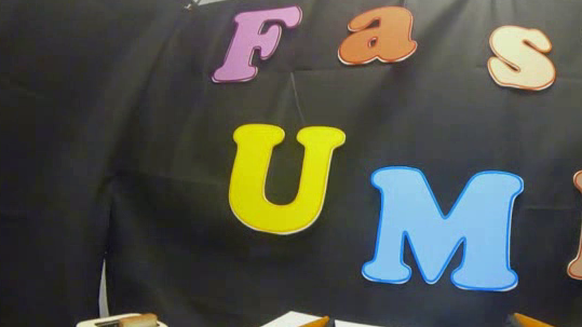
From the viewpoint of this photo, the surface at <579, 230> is 54.0 cm away.
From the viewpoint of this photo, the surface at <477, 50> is 76.9 cm away.
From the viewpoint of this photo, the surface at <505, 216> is 61.1 cm away.
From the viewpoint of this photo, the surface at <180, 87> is 111.2 cm away.
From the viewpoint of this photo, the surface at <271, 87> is 97.4 cm away.
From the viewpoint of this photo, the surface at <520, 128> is 65.7 cm away.
